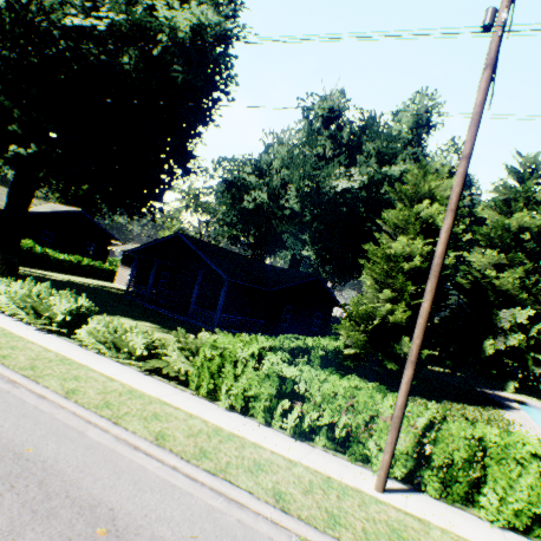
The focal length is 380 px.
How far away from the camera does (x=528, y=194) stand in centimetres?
3530

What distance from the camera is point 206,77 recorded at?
63.4 ft

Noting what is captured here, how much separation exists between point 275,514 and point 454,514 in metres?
3.87

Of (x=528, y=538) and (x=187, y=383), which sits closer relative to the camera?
(x=528, y=538)

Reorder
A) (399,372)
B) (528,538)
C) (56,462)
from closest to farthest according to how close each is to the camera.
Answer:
(56,462), (528,538), (399,372)

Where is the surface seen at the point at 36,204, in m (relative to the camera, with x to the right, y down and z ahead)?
(-24.36, -6.65, 42.16)

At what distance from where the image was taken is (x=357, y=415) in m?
8.54

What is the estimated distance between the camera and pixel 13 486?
203 inches

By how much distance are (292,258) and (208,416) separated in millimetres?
38176

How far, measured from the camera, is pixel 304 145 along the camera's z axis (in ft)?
139

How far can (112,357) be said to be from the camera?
1230 cm

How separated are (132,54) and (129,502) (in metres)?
20.1

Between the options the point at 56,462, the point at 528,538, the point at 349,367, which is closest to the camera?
the point at 56,462

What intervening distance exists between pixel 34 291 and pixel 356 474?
1320 centimetres

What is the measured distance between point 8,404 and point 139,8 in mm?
18035

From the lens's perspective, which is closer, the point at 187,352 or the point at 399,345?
the point at 187,352

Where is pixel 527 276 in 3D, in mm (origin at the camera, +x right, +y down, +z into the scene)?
(24985, 705, 34941)

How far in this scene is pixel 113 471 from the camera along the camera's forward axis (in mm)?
6021

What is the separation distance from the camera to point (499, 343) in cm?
3346

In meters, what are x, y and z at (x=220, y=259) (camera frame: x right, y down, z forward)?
(-3.38, -0.67, 26.79)

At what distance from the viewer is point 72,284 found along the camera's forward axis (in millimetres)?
31351

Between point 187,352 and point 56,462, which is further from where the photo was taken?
point 187,352

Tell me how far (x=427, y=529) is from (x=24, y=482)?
635 cm
